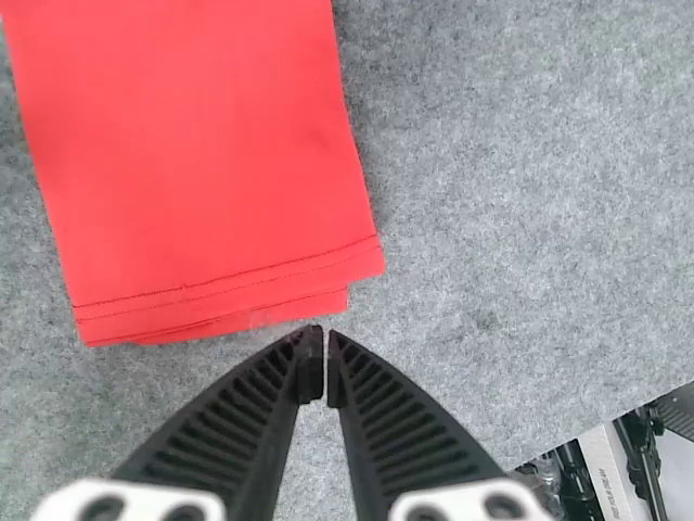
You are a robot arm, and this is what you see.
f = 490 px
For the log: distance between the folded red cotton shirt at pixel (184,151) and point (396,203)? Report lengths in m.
0.116 m
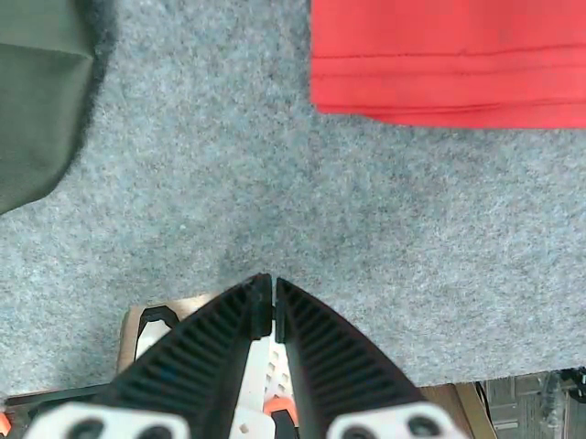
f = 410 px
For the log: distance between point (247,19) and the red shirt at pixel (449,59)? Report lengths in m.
0.081 m
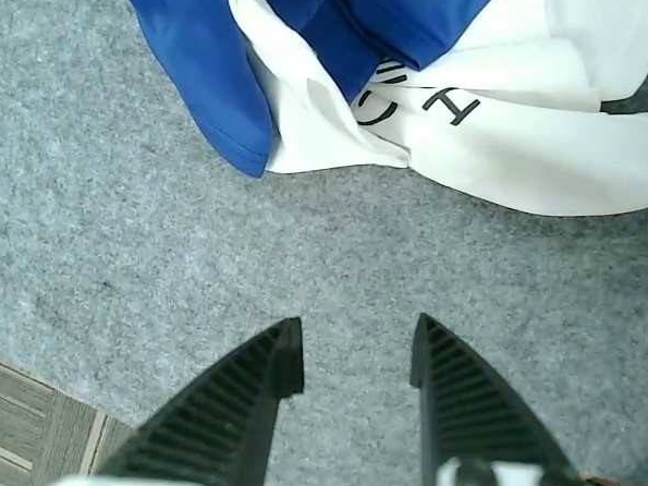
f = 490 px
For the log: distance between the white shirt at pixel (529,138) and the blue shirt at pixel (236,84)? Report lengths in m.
0.115 m
